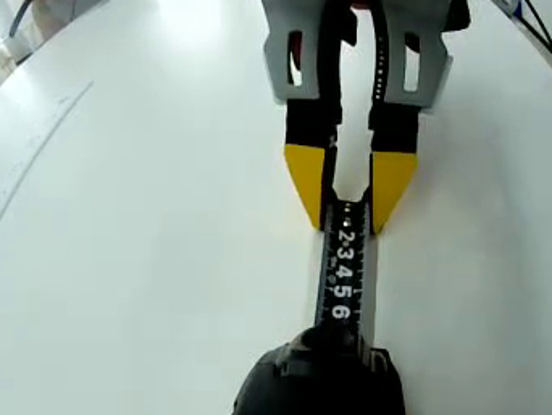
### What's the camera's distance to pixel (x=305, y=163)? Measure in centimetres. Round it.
17 centimetres

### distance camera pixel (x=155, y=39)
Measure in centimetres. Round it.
47 centimetres

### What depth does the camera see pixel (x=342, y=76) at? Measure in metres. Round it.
0.29 metres

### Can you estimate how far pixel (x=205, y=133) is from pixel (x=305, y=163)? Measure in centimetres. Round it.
13 centimetres

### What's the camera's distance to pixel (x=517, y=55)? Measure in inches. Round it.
11 inches

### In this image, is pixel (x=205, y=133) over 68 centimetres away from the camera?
Nope

